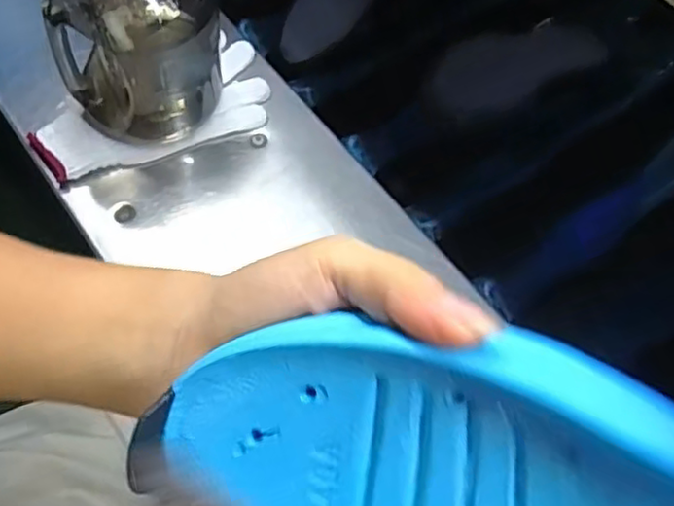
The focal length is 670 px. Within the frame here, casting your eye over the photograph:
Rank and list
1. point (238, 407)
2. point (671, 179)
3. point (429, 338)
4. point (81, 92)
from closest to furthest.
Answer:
point (429, 338) → point (238, 407) → point (81, 92) → point (671, 179)

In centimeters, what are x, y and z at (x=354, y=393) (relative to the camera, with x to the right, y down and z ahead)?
(0.5, 4.0, 19.6)

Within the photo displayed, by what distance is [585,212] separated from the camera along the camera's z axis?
66.3 centimetres

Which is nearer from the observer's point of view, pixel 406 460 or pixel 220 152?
pixel 406 460

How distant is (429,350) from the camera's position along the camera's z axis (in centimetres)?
18.1

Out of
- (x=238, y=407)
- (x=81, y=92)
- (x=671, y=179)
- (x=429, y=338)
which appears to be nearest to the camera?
(x=429, y=338)

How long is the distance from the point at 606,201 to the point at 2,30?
630 millimetres

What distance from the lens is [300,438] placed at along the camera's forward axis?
0.665ft

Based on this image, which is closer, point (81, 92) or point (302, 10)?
point (81, 92)

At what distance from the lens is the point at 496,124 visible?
698mm

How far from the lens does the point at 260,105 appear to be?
0.626 m

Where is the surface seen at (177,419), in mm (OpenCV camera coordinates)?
(-48, 50, 202)

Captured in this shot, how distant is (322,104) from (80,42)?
25.2 centimetres

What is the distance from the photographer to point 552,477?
7.32 inches

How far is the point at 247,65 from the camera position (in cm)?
64.2

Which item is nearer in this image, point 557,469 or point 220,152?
point 557,469

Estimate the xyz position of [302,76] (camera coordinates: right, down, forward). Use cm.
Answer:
(-3.7, -19.1, 71.0)

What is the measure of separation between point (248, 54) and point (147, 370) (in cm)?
48.9

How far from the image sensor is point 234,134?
2.005 ft

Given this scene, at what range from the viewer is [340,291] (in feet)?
0.653

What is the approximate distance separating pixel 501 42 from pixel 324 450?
53.2 cm

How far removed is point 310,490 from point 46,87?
541 mm

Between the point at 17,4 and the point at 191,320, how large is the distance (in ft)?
2.001
